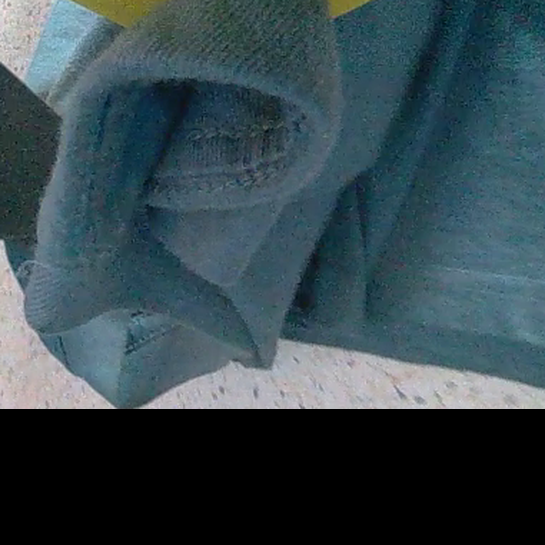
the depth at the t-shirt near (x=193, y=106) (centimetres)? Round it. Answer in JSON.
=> {"answer_cm": 9}
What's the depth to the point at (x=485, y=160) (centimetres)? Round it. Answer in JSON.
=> {"answer_cm": 19}
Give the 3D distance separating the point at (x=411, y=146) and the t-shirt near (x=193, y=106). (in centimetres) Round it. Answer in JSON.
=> {"answer_cm": 13}
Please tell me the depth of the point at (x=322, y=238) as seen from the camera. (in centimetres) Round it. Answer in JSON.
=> {"answer_cm": 22}
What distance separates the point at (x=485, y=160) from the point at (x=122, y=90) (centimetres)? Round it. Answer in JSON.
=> {"answer_cm": 15}
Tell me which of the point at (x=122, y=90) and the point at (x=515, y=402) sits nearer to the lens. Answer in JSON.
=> {"answer": "point at (x=122, y=90)"}
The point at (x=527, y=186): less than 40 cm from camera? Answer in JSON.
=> {"answer": true}
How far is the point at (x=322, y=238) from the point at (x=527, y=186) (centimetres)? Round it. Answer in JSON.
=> {"answer_cm": 7}
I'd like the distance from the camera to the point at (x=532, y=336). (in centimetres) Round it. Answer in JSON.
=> {"answer_cm": 19}
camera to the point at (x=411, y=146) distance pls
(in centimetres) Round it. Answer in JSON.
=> {"answer_cm": 20}
